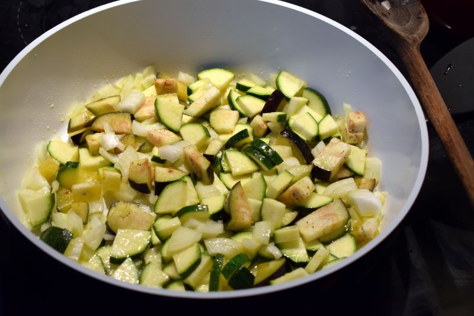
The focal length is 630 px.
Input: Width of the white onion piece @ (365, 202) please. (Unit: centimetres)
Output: About 1.7 cm.
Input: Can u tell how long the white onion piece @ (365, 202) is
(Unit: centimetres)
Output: About 2.5 cm.
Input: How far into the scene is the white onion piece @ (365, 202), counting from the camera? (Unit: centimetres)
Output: About 42.7 cm.
